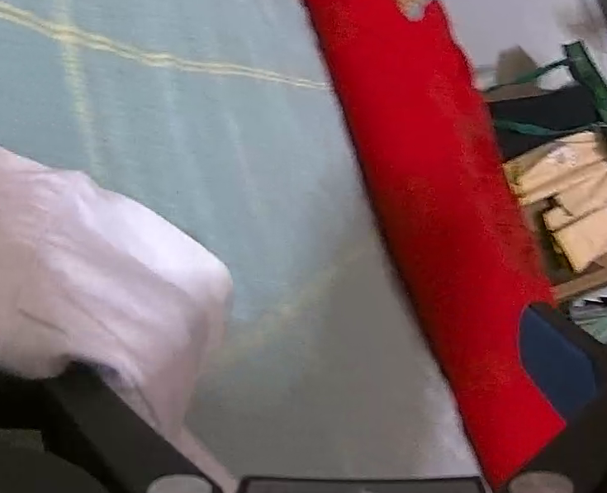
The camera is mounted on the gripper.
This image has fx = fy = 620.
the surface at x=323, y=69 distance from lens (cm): 52
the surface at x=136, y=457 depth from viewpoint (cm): 7
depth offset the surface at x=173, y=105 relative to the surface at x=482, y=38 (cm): -179
